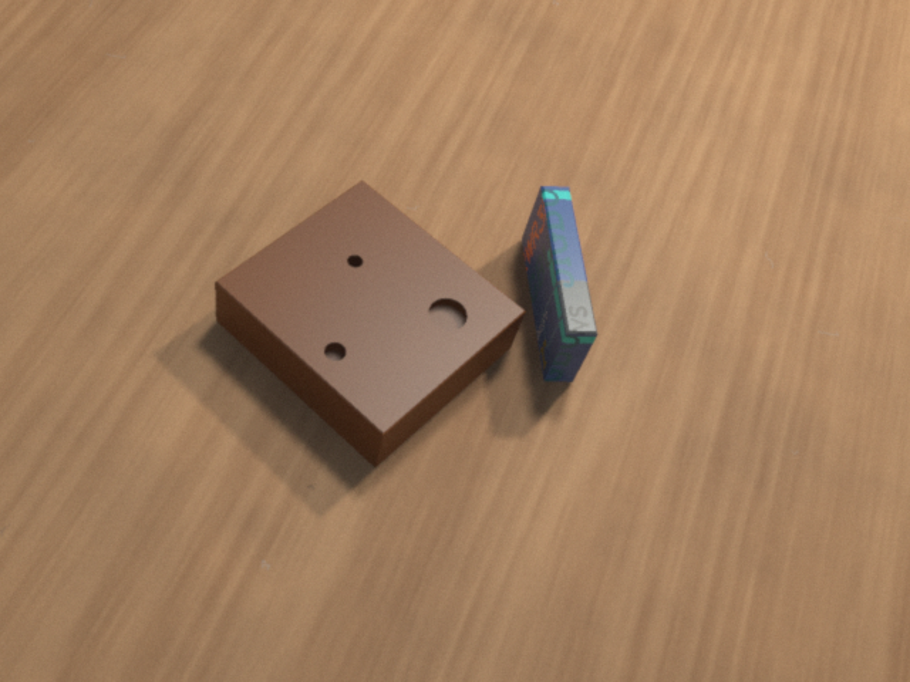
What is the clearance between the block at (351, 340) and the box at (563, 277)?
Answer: 1.0 cm.
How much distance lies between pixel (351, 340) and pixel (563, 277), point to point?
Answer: 7.4 cm.
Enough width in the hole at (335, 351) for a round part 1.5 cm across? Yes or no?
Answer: No.
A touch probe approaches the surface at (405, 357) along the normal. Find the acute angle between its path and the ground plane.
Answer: 90°.
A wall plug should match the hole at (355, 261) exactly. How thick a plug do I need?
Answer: 0.6 cm.
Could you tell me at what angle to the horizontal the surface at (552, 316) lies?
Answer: 90°.
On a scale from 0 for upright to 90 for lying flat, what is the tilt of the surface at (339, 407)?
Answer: 0°.
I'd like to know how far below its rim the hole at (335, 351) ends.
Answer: 0.4 cm.
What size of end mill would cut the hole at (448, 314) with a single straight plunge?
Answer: 1.3 cm.
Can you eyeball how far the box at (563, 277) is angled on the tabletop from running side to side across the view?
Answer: 85°.
